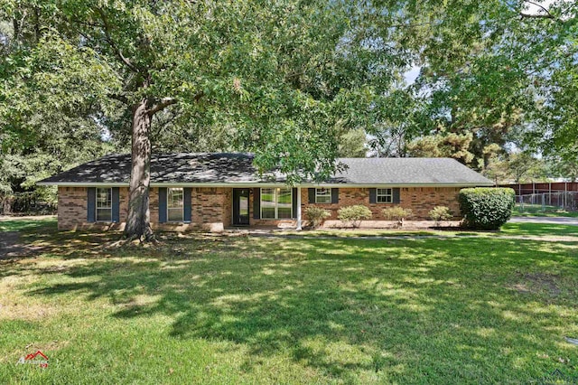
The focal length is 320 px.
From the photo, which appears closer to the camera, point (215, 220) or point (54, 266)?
point (54, 266)

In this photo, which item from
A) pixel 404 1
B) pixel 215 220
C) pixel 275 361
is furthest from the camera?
pixel 215 220

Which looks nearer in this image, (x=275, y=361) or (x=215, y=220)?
(x=275, y=361)

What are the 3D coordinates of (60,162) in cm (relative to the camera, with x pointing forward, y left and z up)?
(2380, 1688, 224)

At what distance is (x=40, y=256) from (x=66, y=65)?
19.0 feet

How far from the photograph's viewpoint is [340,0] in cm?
1019

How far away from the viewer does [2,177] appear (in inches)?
851

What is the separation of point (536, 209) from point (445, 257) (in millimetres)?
23675

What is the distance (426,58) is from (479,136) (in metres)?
24.1

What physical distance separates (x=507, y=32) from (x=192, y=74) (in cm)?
927

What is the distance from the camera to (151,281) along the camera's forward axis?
676 centimetres

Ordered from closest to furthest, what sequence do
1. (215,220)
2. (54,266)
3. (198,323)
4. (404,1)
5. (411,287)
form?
(198,323)
(411,287)
(54,266)
(404,1)
(215,220)

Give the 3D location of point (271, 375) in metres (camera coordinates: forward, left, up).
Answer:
(3.29, 0.18, -1.87)

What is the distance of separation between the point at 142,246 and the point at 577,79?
43.2 ft

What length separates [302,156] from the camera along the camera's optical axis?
7.19 metres

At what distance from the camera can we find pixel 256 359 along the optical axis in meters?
3.61

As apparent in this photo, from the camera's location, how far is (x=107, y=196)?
15.9 meters

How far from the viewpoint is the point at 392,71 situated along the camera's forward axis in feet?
34.0

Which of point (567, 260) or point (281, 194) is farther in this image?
point (281, 194)

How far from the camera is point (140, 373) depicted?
331 cm

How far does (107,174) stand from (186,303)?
12.9 meters

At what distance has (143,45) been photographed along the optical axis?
9.51 metres

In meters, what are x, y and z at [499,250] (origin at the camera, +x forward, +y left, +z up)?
(9.97, -6.54, -1.81)
